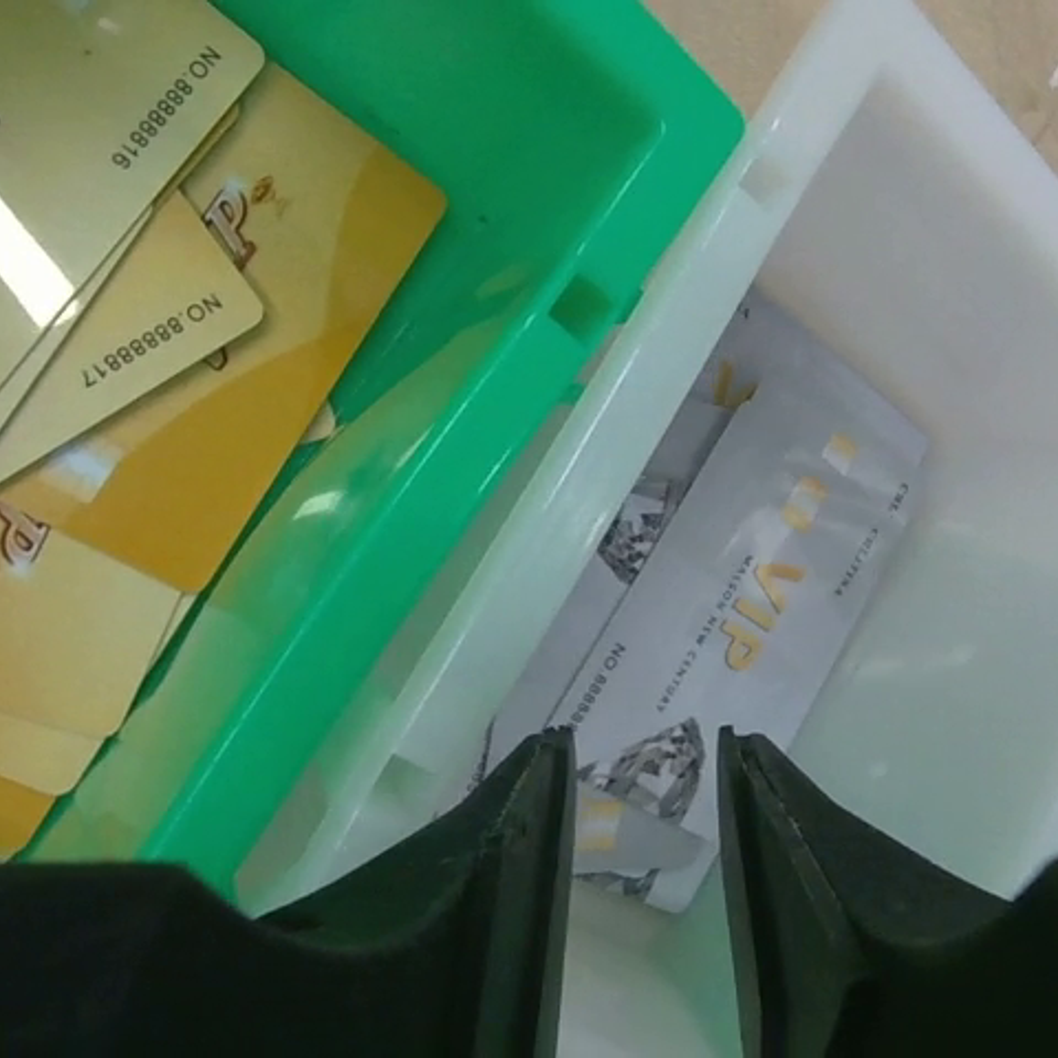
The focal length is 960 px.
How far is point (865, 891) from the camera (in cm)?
7.6
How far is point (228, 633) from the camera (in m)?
0.14
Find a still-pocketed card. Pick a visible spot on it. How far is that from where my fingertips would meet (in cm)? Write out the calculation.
Where the fingertips would meet: pixel (648, 711), depth ≈ 14.8 cm
Still-pocketed card: pixel (316, 203), depth ≈ 16.6 cm
Ahead = object depth - fingertip depth = 16.6 - 14.8 = 1.8 cm
Right of the fingertips ≈ -5.8 cm
Down from the fingertips ≈ -8.5 cm
Straight-line distance = sqrt(ahead^2 + right^2 + down^2) = sqrt(1.8^2 + (-5.8)^2 + (-8.5)^2) = 10.4 cm
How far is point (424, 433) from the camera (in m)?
0.11
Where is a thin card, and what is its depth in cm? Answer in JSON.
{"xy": [179, 307], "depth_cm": 15.6}
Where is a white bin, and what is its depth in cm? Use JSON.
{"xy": [893, 214], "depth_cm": 15.4}
